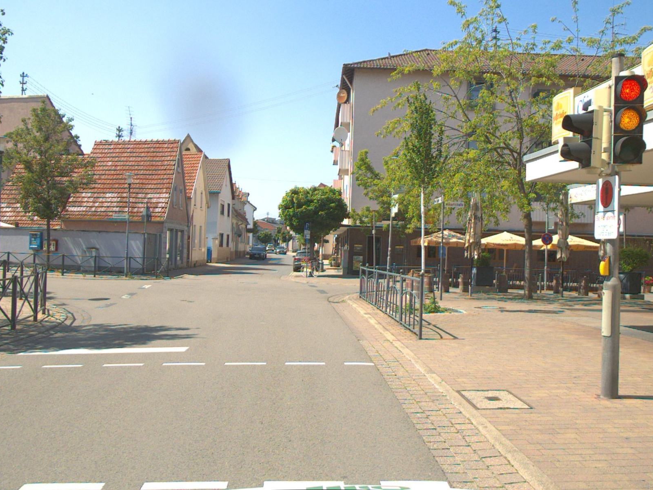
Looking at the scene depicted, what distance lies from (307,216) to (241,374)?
2974 centimetres

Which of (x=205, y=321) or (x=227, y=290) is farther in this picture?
(x=227, y=290)

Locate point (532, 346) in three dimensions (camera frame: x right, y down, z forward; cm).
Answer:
(303, 142, 972)

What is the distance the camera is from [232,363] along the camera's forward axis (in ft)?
27.4

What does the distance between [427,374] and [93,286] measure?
62.3 feet

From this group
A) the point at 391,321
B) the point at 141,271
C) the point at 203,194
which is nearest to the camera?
the point at 391,321

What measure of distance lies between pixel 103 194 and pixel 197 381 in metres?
34.3

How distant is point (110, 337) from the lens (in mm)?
11385

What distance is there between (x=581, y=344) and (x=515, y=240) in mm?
24477

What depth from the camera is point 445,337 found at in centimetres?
1072

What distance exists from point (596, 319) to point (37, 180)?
1080 inches

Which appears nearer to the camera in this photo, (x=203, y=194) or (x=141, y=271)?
(x=141, y=271)

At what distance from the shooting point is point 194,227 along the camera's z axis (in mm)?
46568

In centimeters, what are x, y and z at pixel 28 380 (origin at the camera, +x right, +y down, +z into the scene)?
(-334, 144, 738)

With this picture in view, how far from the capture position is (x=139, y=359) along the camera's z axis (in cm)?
868

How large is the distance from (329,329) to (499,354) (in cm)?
406

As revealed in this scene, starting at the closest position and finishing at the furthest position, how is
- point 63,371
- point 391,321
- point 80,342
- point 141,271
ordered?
point 63,371
point 80,342
point 391,321
point 141,271

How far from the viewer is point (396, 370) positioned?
7.91m

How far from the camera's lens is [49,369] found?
8062 mm

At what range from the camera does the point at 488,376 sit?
7491mm

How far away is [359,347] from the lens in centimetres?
973

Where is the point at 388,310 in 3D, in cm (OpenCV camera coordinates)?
(138, 139, 1465)

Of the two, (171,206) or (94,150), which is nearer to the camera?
(171,206)
